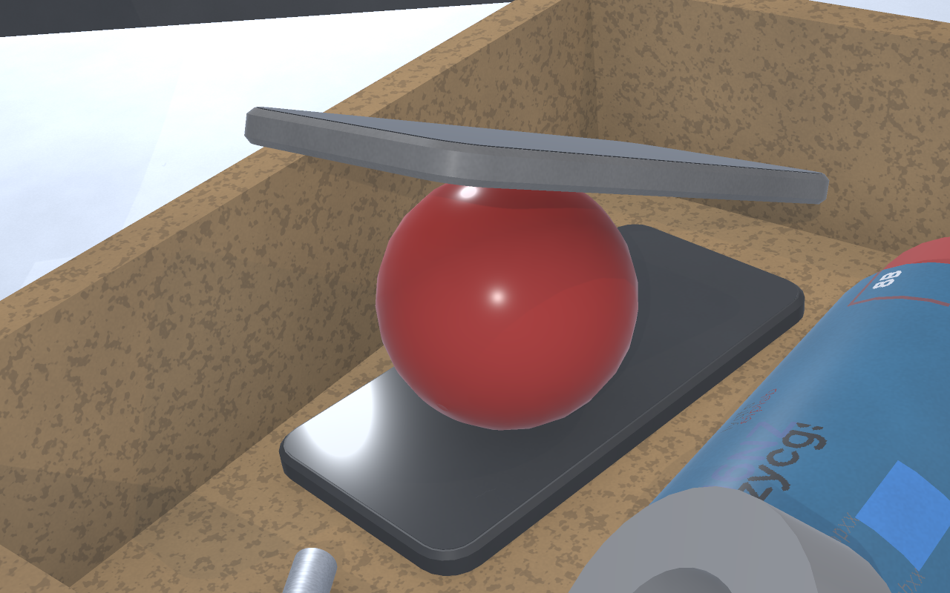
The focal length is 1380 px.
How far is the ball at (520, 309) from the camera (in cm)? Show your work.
True size ≈ 6.4 cm
Edges: (375, 300), (636, 317)
Apparent size = sqrt((636 - 375)^2 + (317 - 300)^2) = 262 px
Distance from the camera = focal length * true size / apparent size = 1380 * 6.4 / 262 = 33.7 cm
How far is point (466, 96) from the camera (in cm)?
41.4
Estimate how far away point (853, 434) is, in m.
0.248
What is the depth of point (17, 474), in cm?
31.8
